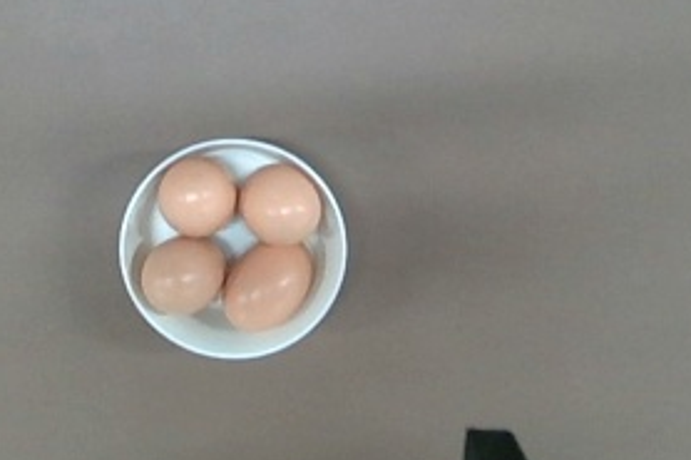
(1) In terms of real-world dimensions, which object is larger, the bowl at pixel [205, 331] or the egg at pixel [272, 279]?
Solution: the bowl
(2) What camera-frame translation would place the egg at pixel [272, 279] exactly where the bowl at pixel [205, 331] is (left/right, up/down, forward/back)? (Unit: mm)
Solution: left 36 millimetres, down 32 millimetres, forward 19 millimetres
